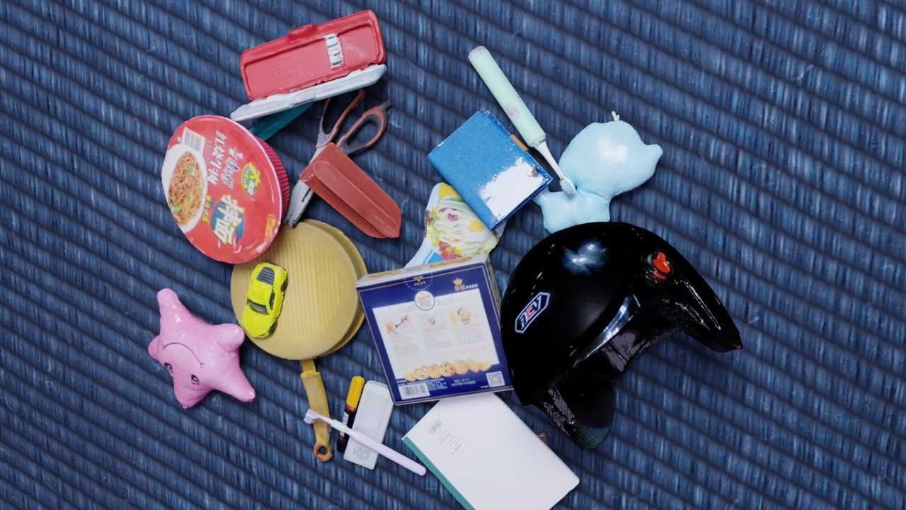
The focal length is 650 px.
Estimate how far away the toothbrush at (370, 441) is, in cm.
91.7
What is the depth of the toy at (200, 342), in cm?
93.9
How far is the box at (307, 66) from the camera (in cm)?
84.4
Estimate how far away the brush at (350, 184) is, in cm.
84.6
